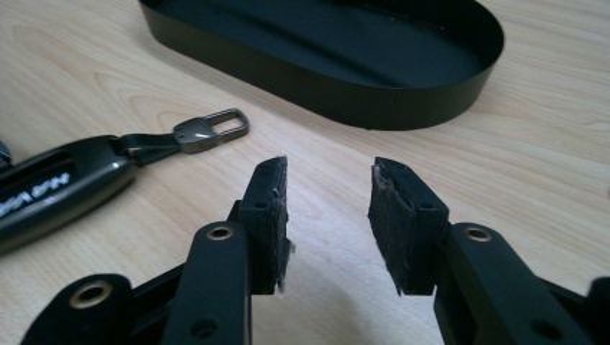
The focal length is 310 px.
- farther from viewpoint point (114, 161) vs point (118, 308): Point (114, 161)
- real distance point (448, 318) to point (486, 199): 107 mm
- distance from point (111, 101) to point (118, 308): 194 mm
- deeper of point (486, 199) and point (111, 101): Point (111, 101)
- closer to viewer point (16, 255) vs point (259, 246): Point (259, 246)
